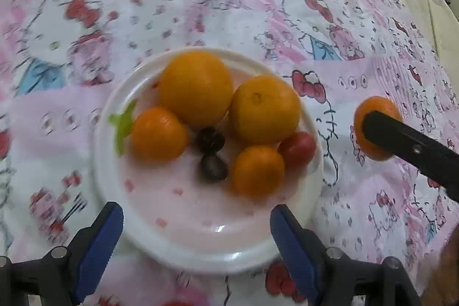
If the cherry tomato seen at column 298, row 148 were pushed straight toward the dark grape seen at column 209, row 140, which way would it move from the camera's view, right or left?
left

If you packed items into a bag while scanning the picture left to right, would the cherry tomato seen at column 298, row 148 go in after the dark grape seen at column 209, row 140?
yes

